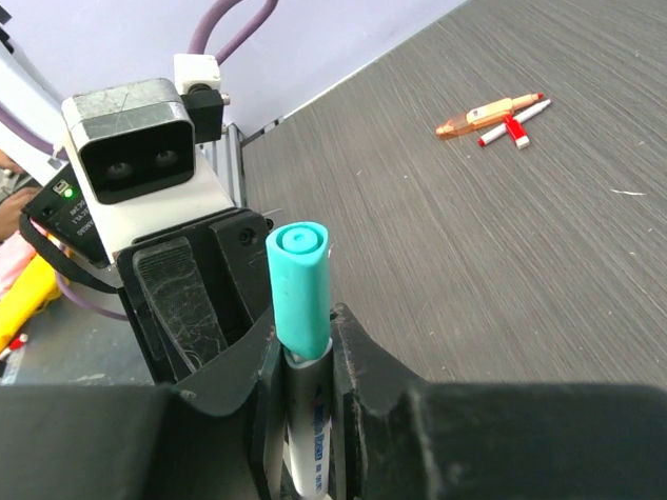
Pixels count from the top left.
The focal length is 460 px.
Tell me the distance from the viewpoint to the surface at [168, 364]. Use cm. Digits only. 19
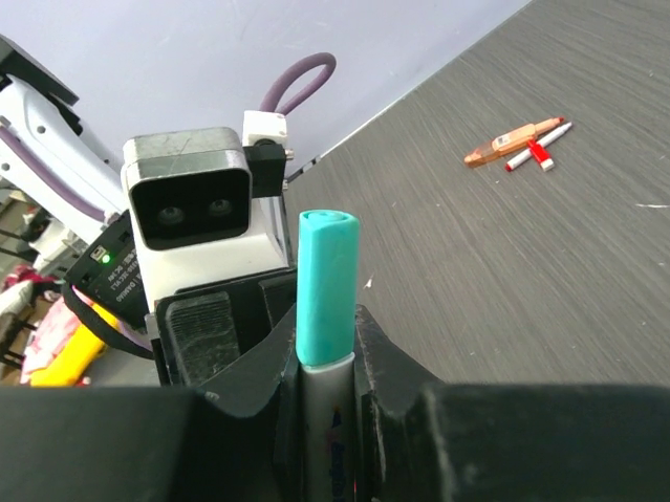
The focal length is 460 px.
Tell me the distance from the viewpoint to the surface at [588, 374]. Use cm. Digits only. 34
